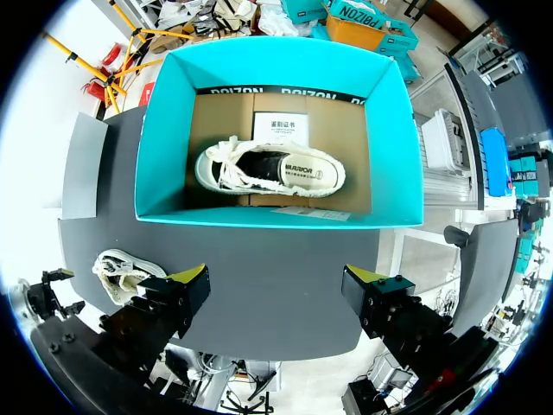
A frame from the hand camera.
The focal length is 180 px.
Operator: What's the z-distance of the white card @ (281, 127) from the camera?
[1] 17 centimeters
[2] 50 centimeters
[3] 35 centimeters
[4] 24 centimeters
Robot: [3]
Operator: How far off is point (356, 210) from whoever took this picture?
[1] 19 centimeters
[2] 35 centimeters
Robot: [2]
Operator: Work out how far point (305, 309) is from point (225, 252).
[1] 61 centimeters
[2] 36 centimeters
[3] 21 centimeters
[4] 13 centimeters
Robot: [3]
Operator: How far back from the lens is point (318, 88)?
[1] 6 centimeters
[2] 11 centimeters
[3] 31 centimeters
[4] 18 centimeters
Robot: [3]
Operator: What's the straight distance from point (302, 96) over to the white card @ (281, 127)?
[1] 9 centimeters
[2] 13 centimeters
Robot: [1]
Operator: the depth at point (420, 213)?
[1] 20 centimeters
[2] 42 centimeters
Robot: [1]
